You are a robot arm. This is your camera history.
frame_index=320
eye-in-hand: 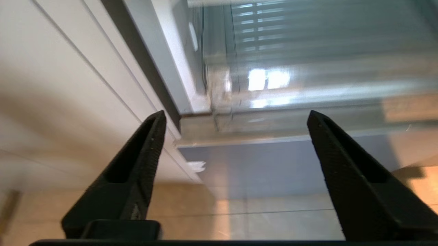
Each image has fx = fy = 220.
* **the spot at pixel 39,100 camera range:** 40cm.
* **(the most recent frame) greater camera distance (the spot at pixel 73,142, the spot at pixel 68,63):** The spot at pixel 73,142.
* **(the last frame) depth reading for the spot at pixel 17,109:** 42cm.
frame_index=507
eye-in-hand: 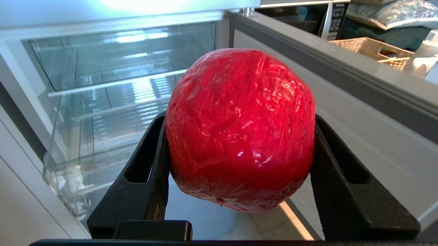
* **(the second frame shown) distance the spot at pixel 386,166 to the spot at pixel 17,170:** 87cm.
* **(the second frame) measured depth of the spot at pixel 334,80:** 33cm.
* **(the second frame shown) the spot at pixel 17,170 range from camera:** 63cm.
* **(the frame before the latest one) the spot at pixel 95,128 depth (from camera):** 50cm.
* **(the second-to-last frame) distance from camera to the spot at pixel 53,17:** 26cm.
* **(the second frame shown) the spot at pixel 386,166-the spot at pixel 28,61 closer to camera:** The spot at pixel 386,166.
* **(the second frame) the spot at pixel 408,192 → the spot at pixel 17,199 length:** 95cm.
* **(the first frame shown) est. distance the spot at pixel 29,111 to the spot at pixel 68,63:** 19cm.
